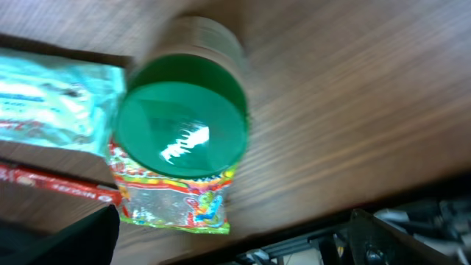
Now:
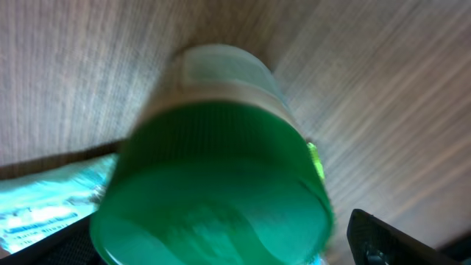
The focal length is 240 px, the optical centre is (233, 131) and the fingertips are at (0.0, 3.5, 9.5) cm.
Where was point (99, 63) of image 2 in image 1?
out of view
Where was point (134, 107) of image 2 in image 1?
[133, 35]
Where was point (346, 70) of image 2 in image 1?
[289, 78]
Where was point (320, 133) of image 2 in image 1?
[257, 113]
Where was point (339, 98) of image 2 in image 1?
[278, 94]
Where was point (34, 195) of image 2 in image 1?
[12, 68]
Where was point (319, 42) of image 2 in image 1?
[281, 51]
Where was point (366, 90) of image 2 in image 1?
[295, 96]
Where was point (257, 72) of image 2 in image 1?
[237, 54]
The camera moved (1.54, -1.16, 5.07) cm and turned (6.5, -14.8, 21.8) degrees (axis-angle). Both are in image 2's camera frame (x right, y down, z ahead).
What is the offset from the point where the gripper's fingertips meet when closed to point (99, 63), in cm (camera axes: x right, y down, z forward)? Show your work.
In image 1: out of view, so can't triangulate
Depth by eye ~ 12.0 cm
Right of the camera = (x - centre x) * depth / focal length = (99 - 233) * 12.0 / 240 = -6.7 cm
Down from the camera = (y - centre y) * depth / focal length = (63 - 131) * 12.0 / 240 = -3.4 cm
Offset = (right, down, depth) - fingertips = (-6.7, -3.4, 12.0) - (0.0, 3.5, 9.5) = (-6.7, -6.9, 2.5) cm
Would closing now pinch that exact spot? no
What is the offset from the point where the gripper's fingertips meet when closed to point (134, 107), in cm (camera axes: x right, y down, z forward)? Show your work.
In image 1: (133, 35)
Lens distortion: small
With the camera's turn undone = (133, 35) rotated by (-6.5, 14.8, -21.8) degrees = (181, 99)
Disparity in x = 181 - 134 = 47 px
Pixels from centre = 181 - 233 = -52 px
Depth = (focal length * move right - pixels from centre * move ahead) / disparity = (240 * 1.54 - (-52) * 5.07) / 47 = (369.6 - (-263.64)) / 47 = 633.24 / 47 = 13.5 cm
Right of the camera = (x - centre x) * depth / focal length = (134 - 233) * 13.5 / 240 = -5.6 cm
Down from the camera = (y - centre y) * depth / focal length = (107 - 131) * 13.5 / 240 = -1.4 cm
Offset = (right, down, depth) - fingertips = (-5.6, -1.4, 13.5) - (0.0, 3.5, 9.5) = (-5.6, -4.9, 4.0) cm
Would closing now pinch that exact spot? no
